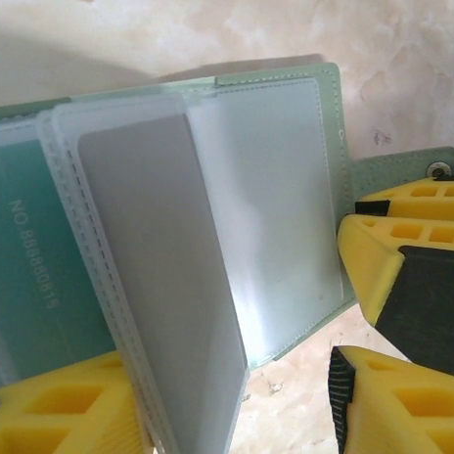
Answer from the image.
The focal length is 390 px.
1. Which appears later when sweeping across the photo from right to left, the teal credit card @ (x=8, y=249) or the grey card @ (x=164, y=278)?
the teal credit card
2. To move the view from the teal credit card @ (x=8, y=249) over to the grey card @ (x=164, y=278), should the frame pan left or right?
right
